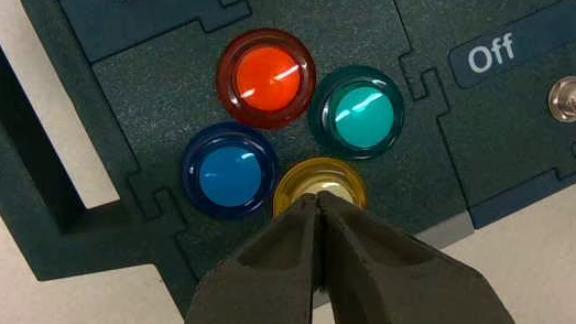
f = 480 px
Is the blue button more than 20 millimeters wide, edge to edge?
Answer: yes
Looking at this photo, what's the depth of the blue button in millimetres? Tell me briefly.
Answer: Approximately 154 millimeters.
